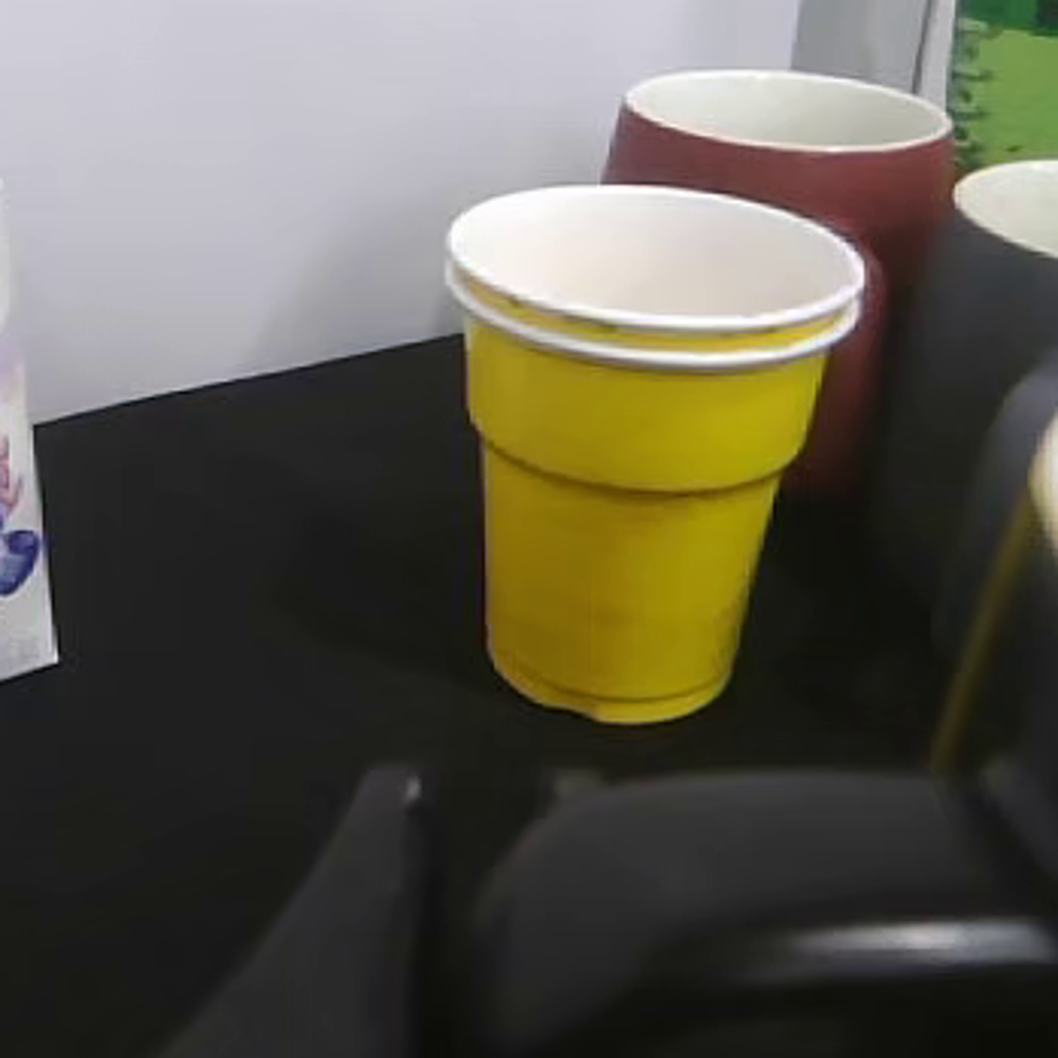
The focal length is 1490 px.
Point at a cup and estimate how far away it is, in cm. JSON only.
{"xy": [650, 328], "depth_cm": 23.7}
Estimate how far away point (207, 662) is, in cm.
29.0
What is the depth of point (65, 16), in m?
0.35
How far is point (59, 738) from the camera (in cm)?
26.7
